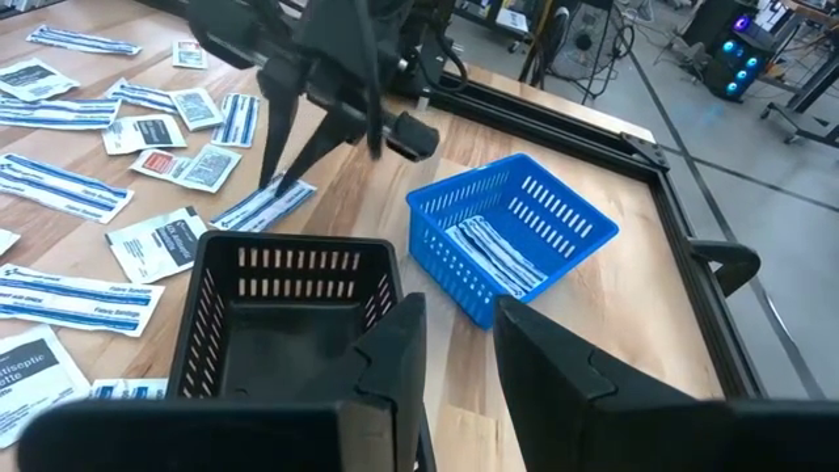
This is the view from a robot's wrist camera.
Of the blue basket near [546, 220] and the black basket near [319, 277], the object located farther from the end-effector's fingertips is the blue basket.
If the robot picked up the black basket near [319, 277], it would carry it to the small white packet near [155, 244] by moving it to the left in the frame.
